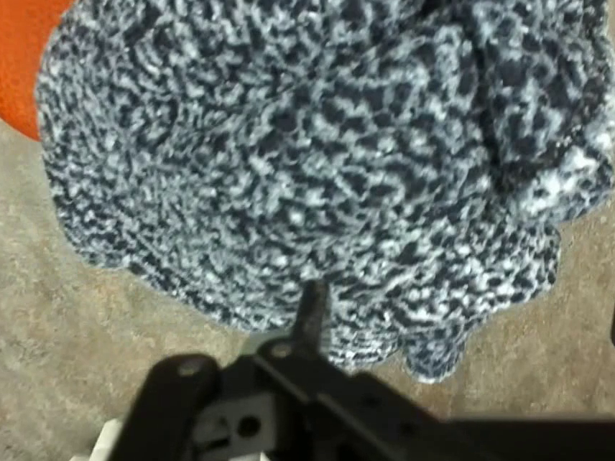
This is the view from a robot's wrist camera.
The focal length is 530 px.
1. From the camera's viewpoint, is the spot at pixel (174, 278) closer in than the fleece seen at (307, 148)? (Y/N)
N
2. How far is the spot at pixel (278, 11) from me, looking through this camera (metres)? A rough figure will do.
Approximately 0.23 m.
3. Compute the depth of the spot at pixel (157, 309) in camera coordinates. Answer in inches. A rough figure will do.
About 62 in.
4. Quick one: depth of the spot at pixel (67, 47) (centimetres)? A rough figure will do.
Roughly 32 cm from the viewpoint.
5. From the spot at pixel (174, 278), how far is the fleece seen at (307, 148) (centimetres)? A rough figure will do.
I get 20 cm.
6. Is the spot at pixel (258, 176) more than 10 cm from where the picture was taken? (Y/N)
Y
